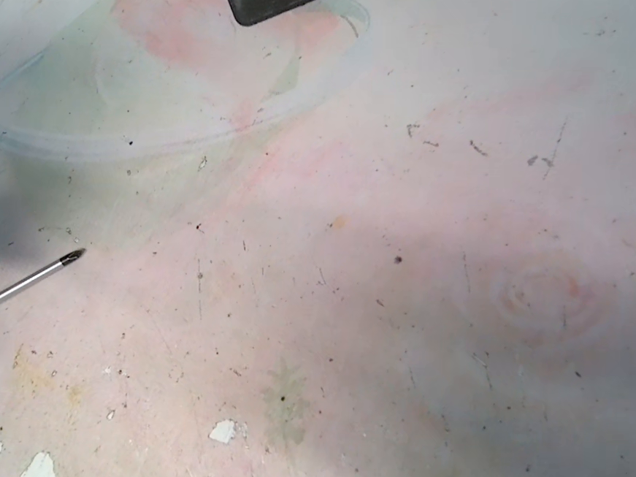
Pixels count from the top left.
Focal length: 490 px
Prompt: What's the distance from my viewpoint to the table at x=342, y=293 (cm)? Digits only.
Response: 23.1

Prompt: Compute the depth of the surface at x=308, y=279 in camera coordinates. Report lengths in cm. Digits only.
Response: 23.6

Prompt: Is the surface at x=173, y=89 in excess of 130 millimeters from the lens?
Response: yes

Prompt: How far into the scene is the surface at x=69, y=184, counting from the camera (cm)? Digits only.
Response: 28.6

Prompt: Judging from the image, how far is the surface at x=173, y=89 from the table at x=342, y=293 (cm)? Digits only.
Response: 16.3

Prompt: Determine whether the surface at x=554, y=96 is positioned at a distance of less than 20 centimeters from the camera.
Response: no

